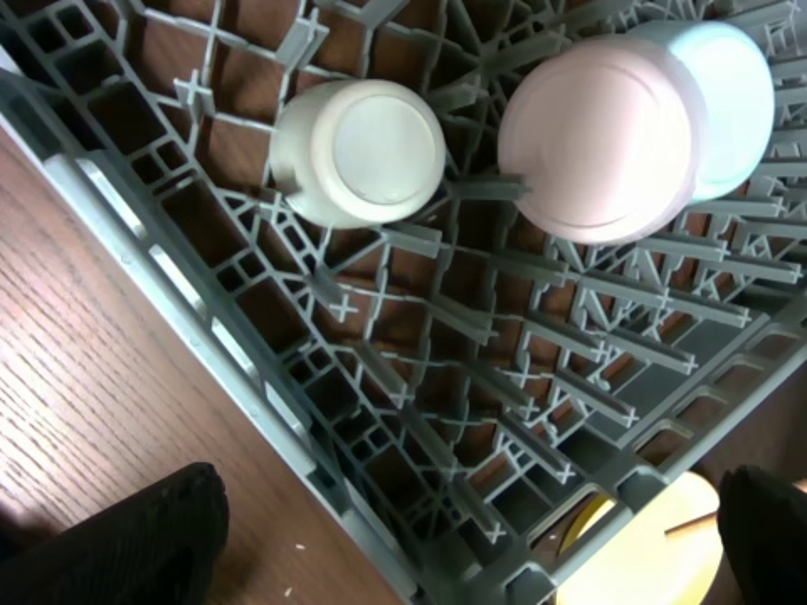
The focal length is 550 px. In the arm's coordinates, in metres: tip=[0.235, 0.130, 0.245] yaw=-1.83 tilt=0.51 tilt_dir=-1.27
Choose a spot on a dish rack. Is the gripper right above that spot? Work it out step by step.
Dish rack: pixel (488, 372)
Where the gripper would land: (281, 285)
Error right in the picture ≈ 0.126 m
Error up in the picture ≈ -0.063 m
Picture right, in the arm's axes = (cos(yaw), sin(yaw)) = (cos(-1.83), sin(-1.83)) = (-0.256, -0.967)
Picture up, in the arm's axes = (-sin(yaw), cos(yaw)) = (0.967, -0.256)
Move = error right × picture right + error up × picture up = 0.126 × (-0.256, -0.967) + (-0.063) × (0.967, -0.256) = (-0.093, -0.106) m
Target = tip + move = (0.235, 0.130) + (-0.093, -0.106) = (0.142, 0.024) m
Distance to move = √((-0.093)² + (-0.106)²) = 0.141 m
Lined up (within 0.02 m)? 0.141 ≥ 0.02, so no
